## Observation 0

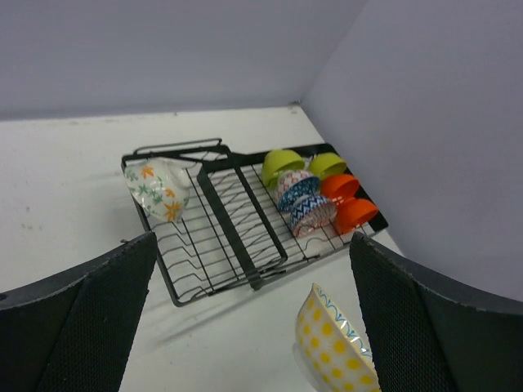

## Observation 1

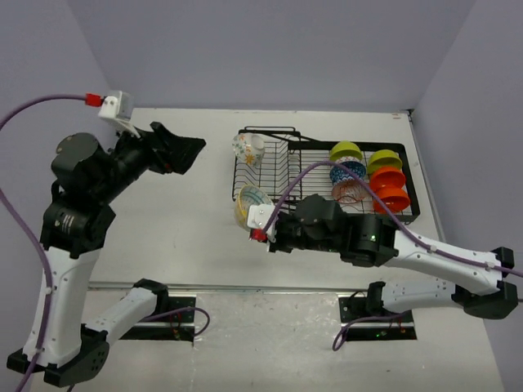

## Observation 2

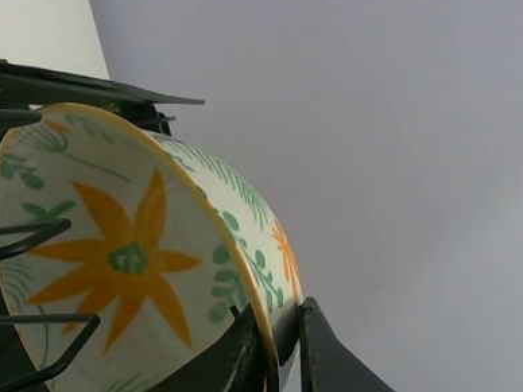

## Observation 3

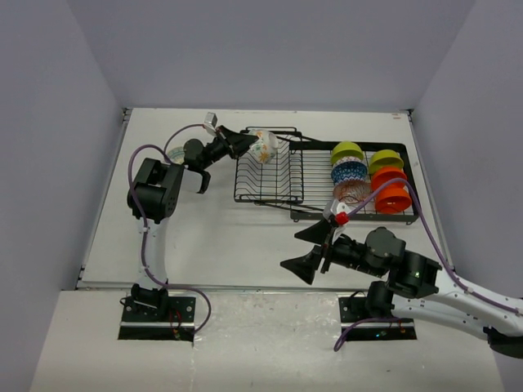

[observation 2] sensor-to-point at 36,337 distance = 189 millimetres
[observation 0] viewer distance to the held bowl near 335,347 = 269 millimetres
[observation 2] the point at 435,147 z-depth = 766 millimetres
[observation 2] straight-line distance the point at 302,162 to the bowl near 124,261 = 601 millimetres
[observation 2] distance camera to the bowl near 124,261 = 189 millimetres
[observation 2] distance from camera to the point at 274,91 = 760 millimetres
